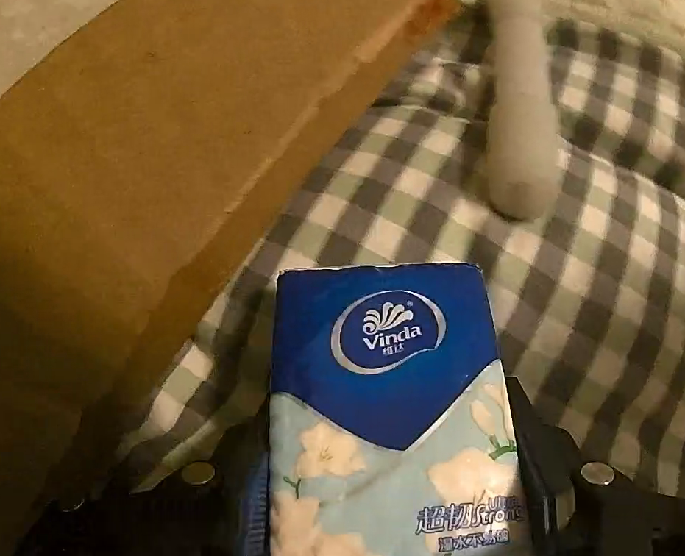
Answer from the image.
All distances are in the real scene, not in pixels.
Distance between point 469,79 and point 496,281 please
83 mm
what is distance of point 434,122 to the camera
143 mm
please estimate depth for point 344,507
79 mm
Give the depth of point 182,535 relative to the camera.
65 mm
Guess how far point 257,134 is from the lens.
79 mm
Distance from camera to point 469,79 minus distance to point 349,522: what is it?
75 mm
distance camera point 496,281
117 mm
